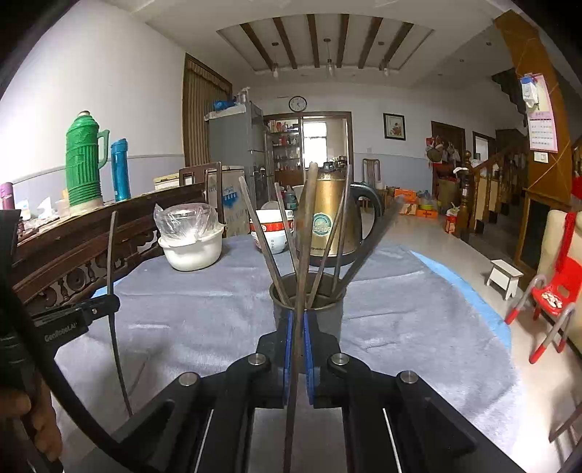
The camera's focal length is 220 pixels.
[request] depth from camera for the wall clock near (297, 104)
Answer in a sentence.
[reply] I'd say 3751 mm.
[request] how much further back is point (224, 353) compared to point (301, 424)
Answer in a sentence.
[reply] Point (224, 353) is farther by 95 mm.
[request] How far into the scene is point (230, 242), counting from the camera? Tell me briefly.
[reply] Somewhere near 701 mm.
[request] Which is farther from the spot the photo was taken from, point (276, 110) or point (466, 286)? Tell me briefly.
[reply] Looks like point (276, 110).
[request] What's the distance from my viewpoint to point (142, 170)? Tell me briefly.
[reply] Looks like 1551 mm.
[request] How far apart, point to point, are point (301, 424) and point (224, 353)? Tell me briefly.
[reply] About 143 mm, straight-line.
